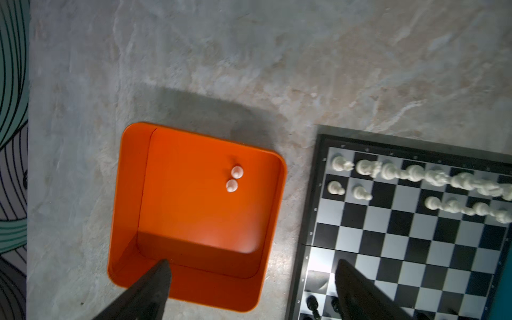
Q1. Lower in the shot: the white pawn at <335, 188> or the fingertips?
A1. the fingertips

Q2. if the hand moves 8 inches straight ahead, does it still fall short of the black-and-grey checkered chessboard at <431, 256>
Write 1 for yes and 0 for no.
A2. 0

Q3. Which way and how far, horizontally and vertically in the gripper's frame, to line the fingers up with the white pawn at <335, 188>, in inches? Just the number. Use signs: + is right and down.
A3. 4.2, 1.6

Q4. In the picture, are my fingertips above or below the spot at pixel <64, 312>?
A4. above

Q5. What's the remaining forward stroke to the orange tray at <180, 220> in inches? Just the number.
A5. 5.5

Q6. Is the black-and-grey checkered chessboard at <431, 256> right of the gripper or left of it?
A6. right

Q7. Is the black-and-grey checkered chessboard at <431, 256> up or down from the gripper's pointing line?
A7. down

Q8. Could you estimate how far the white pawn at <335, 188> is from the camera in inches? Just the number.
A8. 9.0

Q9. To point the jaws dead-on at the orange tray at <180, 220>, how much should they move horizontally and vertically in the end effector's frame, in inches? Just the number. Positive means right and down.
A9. -4.0, 3.8

